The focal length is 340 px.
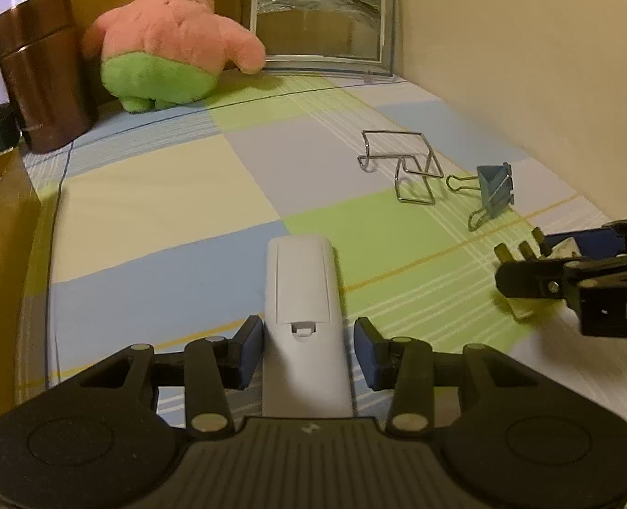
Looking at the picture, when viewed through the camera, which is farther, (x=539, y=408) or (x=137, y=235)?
(x=137, y=235)

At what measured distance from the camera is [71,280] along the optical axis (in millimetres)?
186

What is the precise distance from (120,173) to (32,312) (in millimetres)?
154

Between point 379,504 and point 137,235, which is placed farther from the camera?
point 137,235

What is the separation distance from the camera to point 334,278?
0.171 m

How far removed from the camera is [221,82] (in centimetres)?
40.8

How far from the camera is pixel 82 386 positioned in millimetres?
66

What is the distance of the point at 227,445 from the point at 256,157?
0.259 m

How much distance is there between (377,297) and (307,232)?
2.55 inches

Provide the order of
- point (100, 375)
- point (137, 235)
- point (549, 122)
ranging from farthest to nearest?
point (549, 122) → point (137, 235) → point (100, 375)

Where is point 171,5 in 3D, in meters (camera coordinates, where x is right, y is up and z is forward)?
(-0.156, 0.271, 0.278)

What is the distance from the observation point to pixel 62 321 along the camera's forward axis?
165mm

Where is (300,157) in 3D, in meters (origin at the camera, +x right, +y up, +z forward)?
(-0.011, 0.082, 0.285)

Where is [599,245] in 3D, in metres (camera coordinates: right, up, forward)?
(0.164, 0.003, 0.145)

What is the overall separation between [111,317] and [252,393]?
3.80 inches

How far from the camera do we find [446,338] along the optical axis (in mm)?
169

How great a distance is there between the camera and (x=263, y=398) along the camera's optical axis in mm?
131

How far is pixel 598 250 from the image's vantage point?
0.146m

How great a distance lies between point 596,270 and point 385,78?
1.395 feet

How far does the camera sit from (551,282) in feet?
0.418

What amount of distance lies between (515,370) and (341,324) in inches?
3.46

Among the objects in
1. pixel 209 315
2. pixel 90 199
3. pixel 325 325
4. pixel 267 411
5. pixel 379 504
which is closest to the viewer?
pixel 379 504

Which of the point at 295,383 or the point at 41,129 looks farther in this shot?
the point at 41,129
